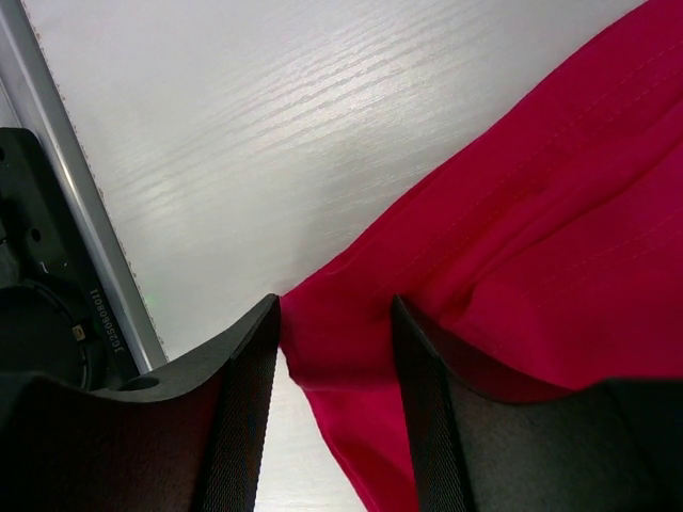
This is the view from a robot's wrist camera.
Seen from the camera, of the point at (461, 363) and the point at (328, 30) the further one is the point at (328, 30).
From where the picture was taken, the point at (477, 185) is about 5.0 inches away.
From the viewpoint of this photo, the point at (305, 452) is 7.2 inches away.
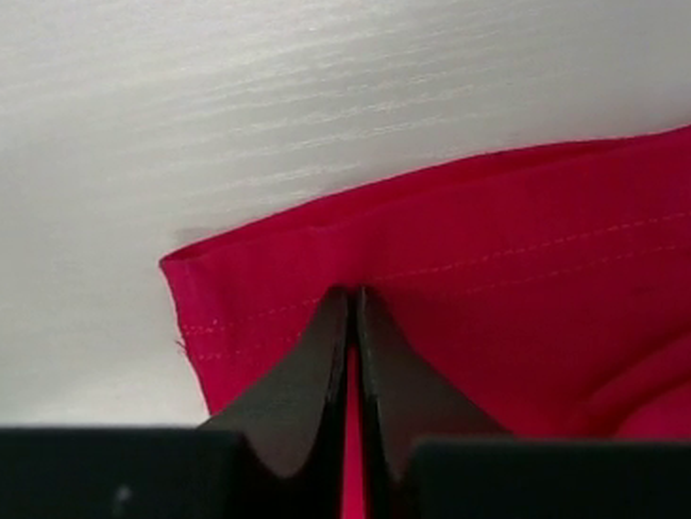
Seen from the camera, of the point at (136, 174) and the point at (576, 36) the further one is the point at (136, 174).
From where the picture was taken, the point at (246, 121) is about 5.8 inches away.
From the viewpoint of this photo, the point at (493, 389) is 5.7 inches away.
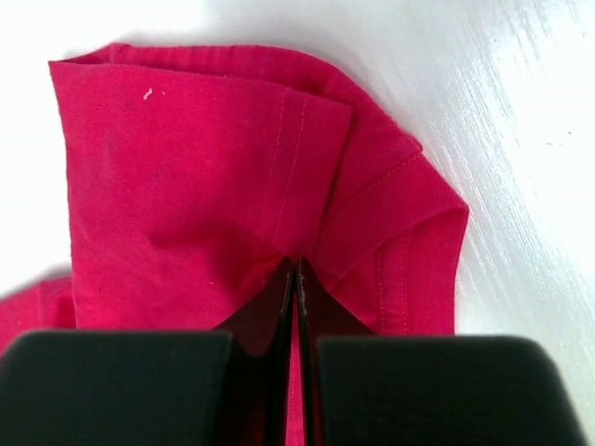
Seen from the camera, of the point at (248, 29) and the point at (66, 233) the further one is the point at (66, 233).
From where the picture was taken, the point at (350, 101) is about 4.9 inches away.
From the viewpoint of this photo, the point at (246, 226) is 5.7 inches away.
